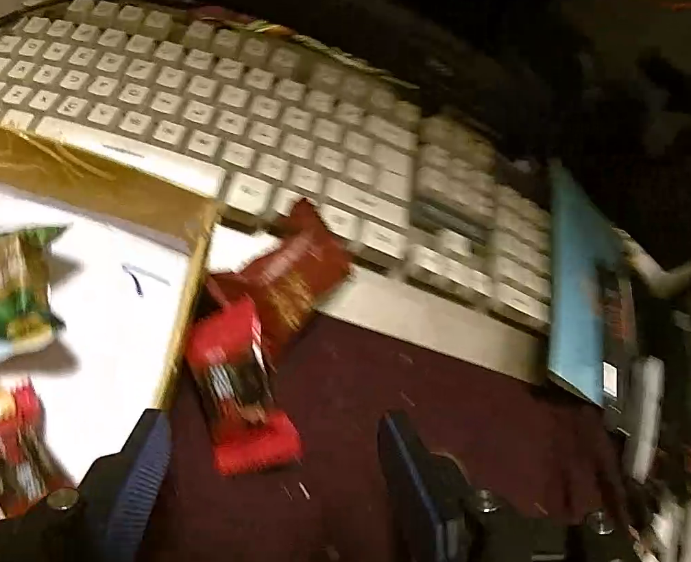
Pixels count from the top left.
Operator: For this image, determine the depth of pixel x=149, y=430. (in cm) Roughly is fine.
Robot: 9 centimeters.
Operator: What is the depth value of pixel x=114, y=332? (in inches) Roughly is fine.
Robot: 6 inches.
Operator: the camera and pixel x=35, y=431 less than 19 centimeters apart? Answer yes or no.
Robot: Yes.
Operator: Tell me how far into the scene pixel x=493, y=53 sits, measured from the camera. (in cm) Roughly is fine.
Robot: 24 centimeters.
